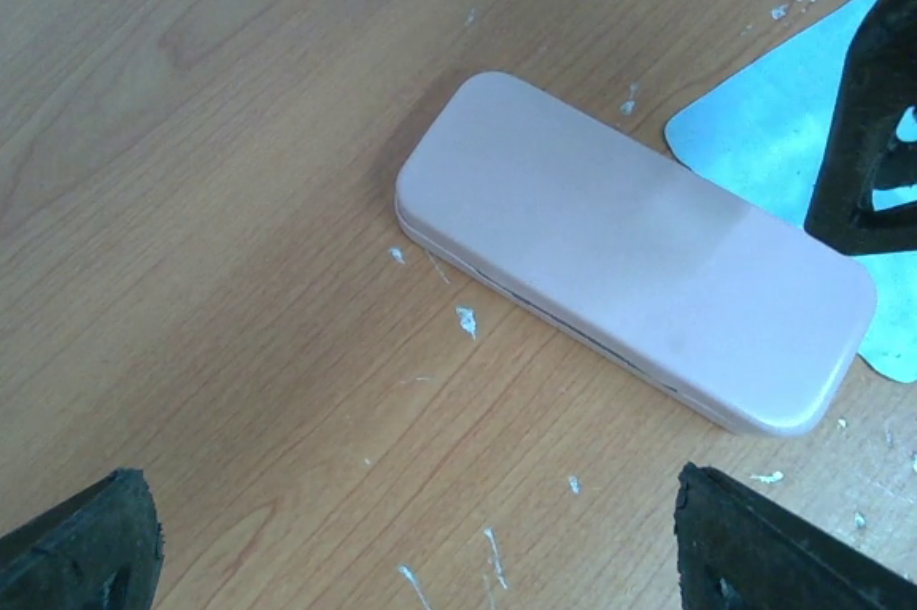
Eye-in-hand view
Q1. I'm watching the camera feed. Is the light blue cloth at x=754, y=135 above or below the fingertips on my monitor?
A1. Above

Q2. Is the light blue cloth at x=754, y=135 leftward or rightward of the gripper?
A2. Right

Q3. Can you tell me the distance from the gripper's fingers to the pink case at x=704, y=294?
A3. ~15.2 centimetres

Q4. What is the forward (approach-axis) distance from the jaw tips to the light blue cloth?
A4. ~18.4 centimetres

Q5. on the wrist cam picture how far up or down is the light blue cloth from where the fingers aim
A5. Up 2.0 centimetres

